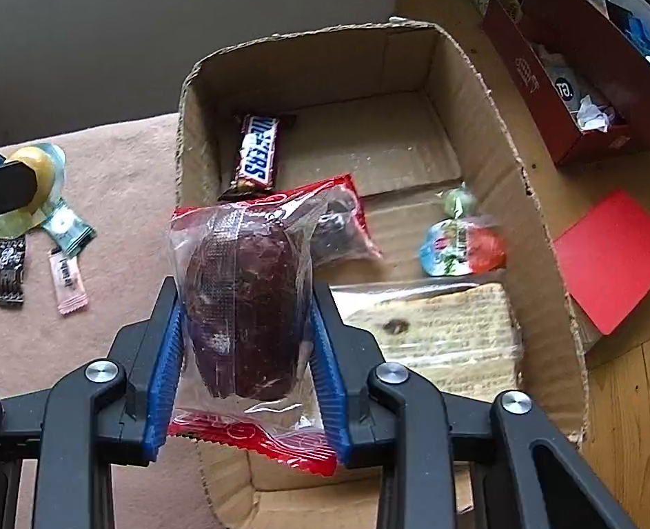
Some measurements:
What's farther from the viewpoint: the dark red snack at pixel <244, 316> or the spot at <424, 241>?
The spot at <424, 241>, it's more distant.
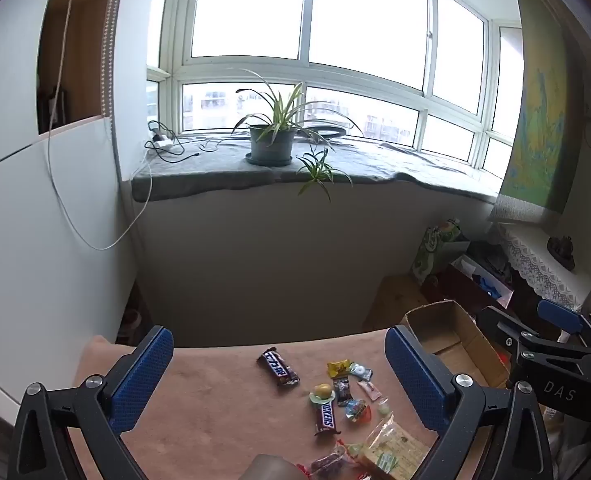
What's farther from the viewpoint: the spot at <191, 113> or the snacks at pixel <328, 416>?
The spot at <191, 113>, it's more distant.
